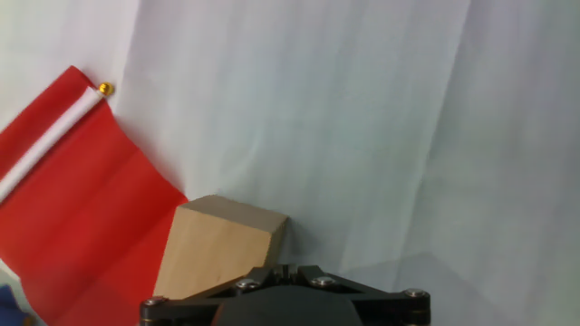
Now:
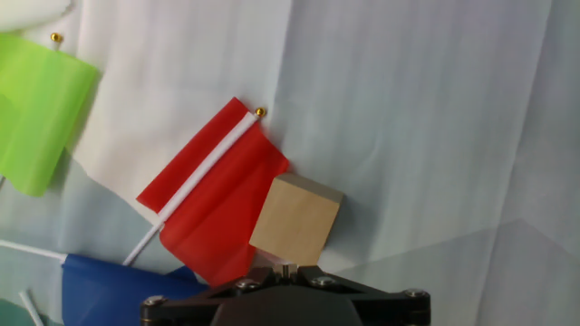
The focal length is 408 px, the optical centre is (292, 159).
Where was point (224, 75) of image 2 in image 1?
[63, 39]
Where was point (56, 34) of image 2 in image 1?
out of view
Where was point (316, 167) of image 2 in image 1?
[175, 166]
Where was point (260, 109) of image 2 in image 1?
[105, 84]
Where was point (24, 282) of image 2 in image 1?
out of view
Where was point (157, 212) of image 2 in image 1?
out of view
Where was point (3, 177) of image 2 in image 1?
out of view
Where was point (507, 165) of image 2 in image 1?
[414, 176]
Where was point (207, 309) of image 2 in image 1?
on the gripper
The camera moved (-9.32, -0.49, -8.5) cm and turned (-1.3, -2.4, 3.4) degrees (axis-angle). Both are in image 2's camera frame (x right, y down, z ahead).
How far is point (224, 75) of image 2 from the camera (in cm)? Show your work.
Same point in image 1: (63, 39)
Lens distortion: small
With the camera's turn undone = (63, 39) rotated by (1.3, 2.4, -3.4) degrees = (77, 45)
Parallax in x = 77 - 224 = -147 px
Pixels from centre = 77 - 292 = -215 px
Depth = (focal length · move right - pixels from centre · move ahead) / parallax = (408 · (-9.32) - (-215) · (-8.5)) / (-147) = (-3802.56 - 1827.5) / (-147) = -5630.06 / (-147) = 38.3 cm
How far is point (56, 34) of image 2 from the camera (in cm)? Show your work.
Same point in image 1: out of view, so can't triangulate
Estimated depth ≈ 40.6 cm
